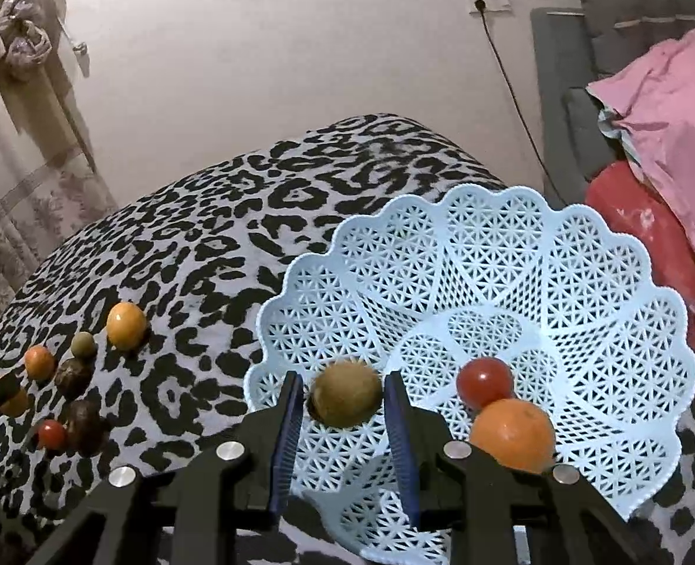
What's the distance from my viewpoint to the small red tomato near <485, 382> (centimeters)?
15.5 centimeters.
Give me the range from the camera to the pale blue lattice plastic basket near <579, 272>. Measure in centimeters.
Estimated at 18.9 centimeters.
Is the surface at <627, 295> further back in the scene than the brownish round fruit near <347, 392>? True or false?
True.
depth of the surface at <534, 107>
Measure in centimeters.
Estimated at 112.6 centimeters.
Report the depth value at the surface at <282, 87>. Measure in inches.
Somewhere near 41.6 inches.
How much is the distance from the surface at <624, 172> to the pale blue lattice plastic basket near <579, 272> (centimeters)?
Close to 104.2 centimeters.
